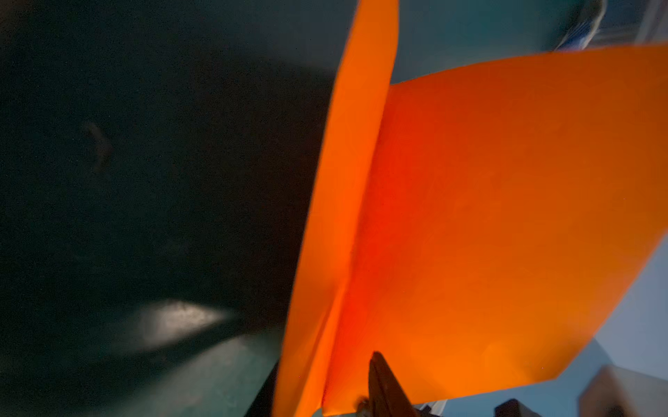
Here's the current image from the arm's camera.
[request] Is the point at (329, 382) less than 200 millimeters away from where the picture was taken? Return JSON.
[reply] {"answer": true}
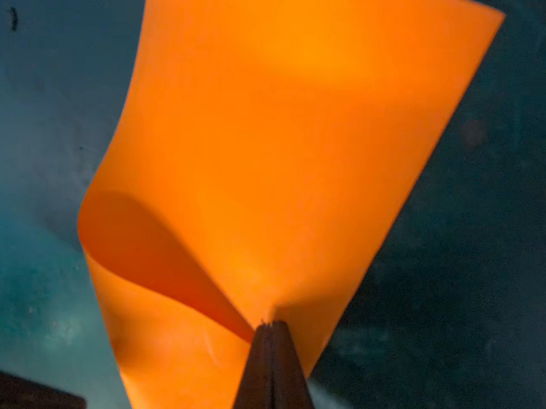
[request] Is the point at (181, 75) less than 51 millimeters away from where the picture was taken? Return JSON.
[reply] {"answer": false}
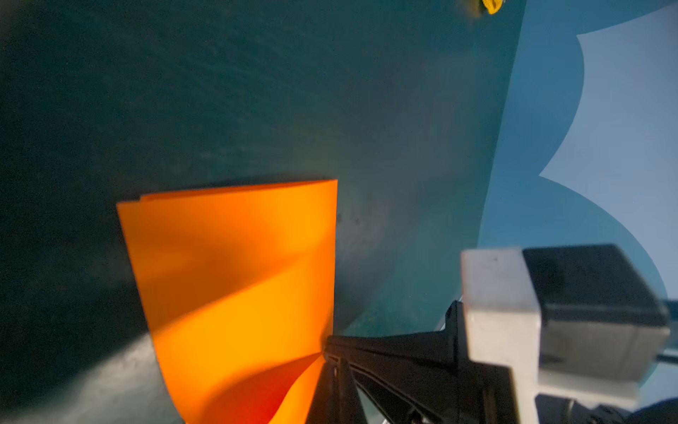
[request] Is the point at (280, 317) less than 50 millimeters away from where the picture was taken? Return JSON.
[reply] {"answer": false}
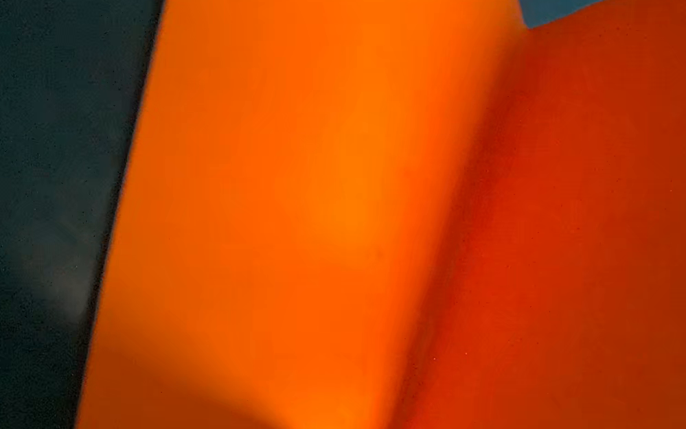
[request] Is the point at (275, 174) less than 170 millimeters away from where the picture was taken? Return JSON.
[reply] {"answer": true}
